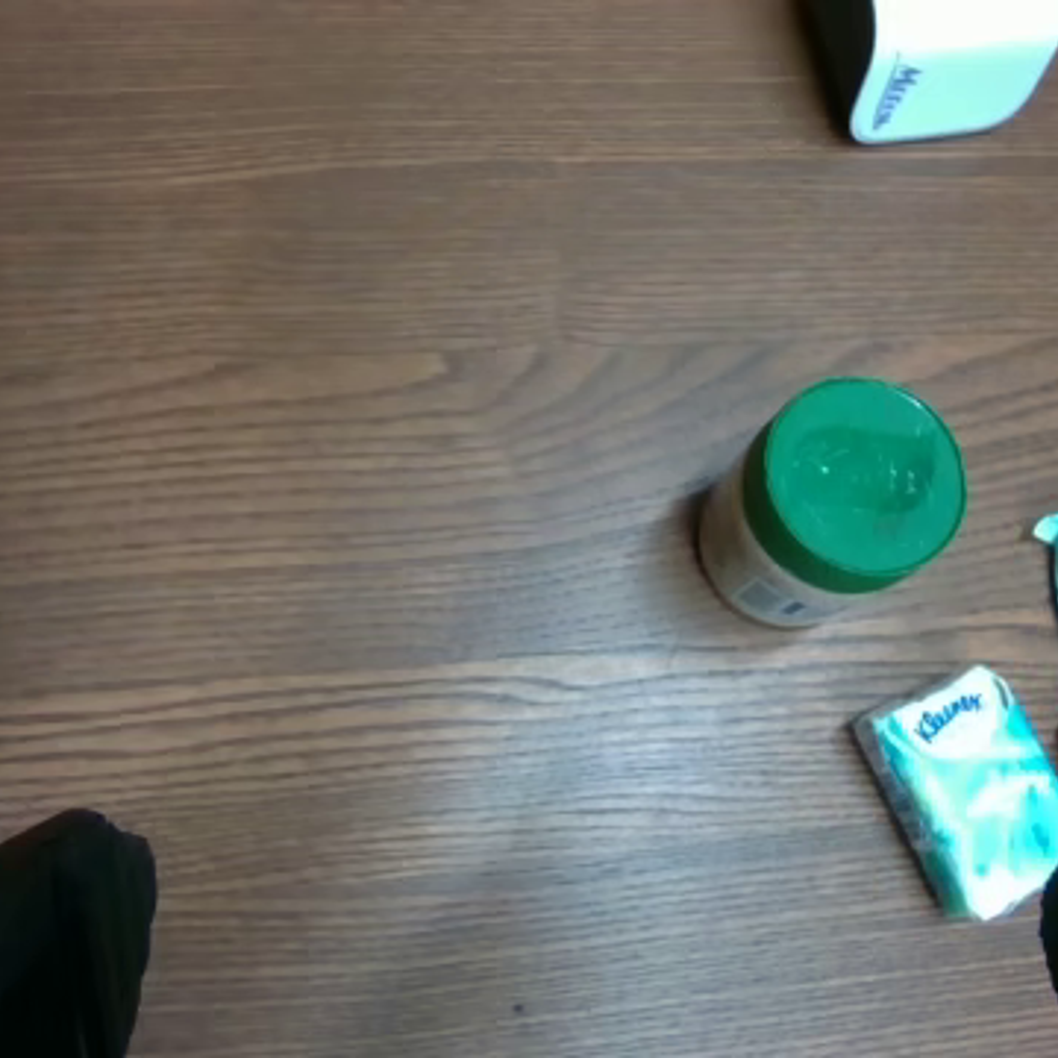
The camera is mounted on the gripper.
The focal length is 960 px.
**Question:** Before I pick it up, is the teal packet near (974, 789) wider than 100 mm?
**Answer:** No

